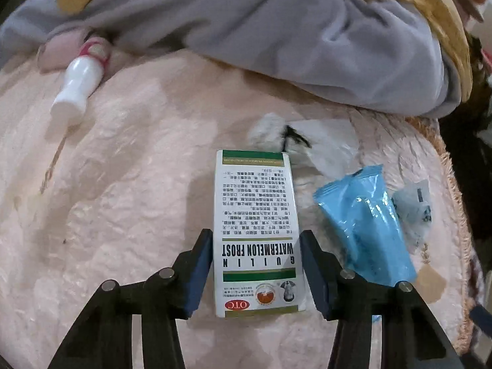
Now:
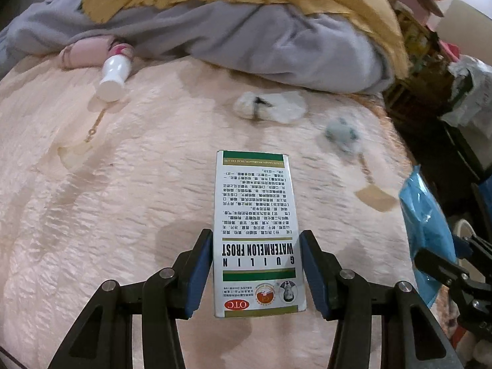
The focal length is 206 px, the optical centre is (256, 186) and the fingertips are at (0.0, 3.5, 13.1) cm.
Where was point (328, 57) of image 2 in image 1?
[403, 68]
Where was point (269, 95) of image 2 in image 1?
[306, 122]
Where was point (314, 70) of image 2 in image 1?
[381, 87]
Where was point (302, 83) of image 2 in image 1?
[359, 104]
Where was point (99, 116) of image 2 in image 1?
[58, 147]
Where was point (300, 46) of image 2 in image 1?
[360, 44]
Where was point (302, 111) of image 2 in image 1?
[356, 154]
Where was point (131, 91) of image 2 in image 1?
[96, 109]
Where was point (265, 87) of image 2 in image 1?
[299, 102]
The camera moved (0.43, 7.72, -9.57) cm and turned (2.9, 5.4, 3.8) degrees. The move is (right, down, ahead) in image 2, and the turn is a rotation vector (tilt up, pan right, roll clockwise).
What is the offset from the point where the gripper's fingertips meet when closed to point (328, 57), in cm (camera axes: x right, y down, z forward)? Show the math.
Same point in image 1: (403, 68)
Lens distortion: too large to triangulate
Depth by eye ≈ 22.8 cm
Right of the camera ≈ 9.8 cm
Down from the camera ≈ -17.5 cm
Offset = (right, down, depth) − fingertips = (9.8, -17.5, 22.8) − (0.0, 3.5, 13.1) = (9.8, -21.0, 9.7) cm
Between the fingers? no
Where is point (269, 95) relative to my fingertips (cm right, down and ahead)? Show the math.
Same point in image 1: (306, 122)
Lens distortion: too large to triangulate
Depth by eye ≈ 26.0 cm
Right of the camera ≈ 1.8 cm
Down from the camera ≈ -12.4 cm
Offset = (right, down, depth) − fingertips = (1.8, -12.4, 26.0) − (0.0, 3.5, 13.1) = (1.8, -15.9, 12.9) cm
Between the fingers? no
